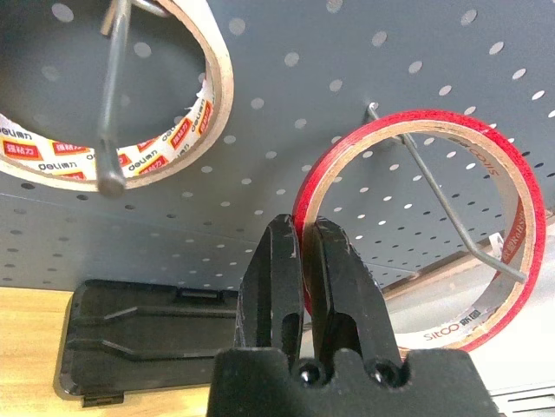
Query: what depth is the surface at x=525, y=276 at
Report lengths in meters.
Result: About 0.125 metres.
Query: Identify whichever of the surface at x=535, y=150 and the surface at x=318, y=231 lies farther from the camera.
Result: The surface at x=535, y=150.
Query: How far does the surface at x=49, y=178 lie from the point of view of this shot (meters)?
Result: About 0.133 metres.
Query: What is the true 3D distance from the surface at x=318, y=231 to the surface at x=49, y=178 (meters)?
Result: About 0.105 metres.
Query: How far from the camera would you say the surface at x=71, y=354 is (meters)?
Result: About 0.232 metres.
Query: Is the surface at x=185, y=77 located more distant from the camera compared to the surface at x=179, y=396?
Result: No.
